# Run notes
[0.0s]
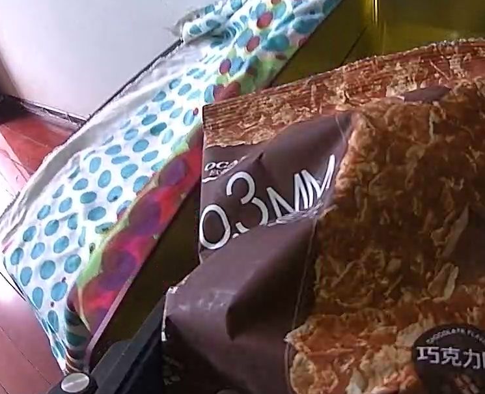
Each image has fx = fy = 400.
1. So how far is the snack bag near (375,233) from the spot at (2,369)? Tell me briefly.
That's roughly 118.2 centimeters.
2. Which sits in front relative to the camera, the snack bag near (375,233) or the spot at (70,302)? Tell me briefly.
The snack bag near (375,233), I think.
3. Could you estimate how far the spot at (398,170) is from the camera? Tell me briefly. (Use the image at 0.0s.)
It's roughly 8.1 centimeters from the lens.
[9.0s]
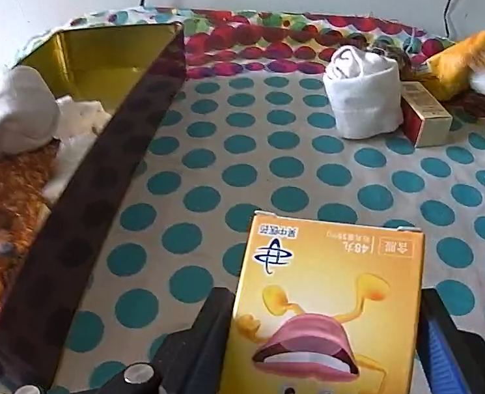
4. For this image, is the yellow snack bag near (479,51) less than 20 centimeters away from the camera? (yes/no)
No.
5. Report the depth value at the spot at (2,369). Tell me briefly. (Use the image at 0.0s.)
That's 89.7 centimeters.
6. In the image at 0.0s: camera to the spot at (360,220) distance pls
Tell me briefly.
I'd say 8.2 centimeters.
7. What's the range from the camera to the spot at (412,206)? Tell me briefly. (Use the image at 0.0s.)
About 8.0 centimeters from the camera.
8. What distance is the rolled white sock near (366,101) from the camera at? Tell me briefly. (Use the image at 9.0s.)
About 28.2 centimeters.
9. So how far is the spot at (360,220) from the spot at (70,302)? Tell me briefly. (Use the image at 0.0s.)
About 19.7 centimeters.
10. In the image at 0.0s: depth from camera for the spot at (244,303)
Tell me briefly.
8.4 centimeters or so.
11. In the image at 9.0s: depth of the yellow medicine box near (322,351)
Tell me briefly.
The camera is 9.2 centimeters from the yellow medicine box near (322,351).
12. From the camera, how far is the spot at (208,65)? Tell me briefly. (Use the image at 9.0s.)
It's roughly 41.6 centimeters from the lens.
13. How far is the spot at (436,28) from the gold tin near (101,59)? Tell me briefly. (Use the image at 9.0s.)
roughly 41.9 centimeters
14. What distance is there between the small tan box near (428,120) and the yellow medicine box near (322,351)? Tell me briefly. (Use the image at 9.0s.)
Straight line: 24.4 centimeters.
